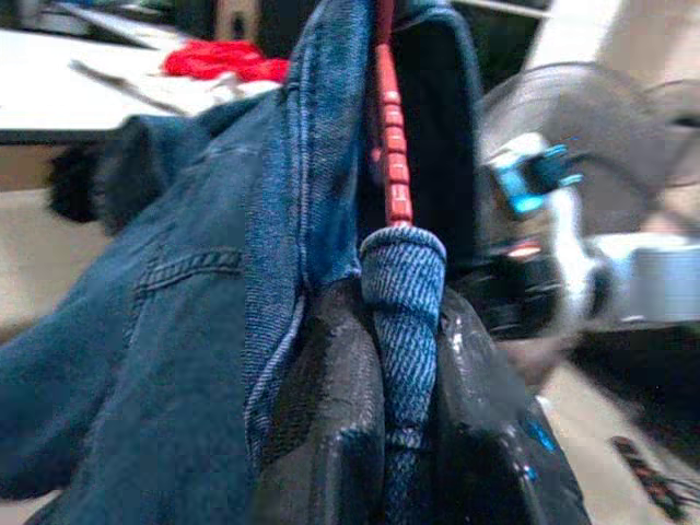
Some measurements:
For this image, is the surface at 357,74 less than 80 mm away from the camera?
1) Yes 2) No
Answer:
2
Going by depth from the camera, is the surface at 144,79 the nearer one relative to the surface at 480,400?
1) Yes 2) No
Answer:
2
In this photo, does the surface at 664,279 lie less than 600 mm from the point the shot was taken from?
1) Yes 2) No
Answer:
1
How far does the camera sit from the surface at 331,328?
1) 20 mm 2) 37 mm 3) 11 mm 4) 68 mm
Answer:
4
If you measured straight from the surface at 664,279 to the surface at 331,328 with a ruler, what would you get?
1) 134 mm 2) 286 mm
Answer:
2
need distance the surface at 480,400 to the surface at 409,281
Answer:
21 mm
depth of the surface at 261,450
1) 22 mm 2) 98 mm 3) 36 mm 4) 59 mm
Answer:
4
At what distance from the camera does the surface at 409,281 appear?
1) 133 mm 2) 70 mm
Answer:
2
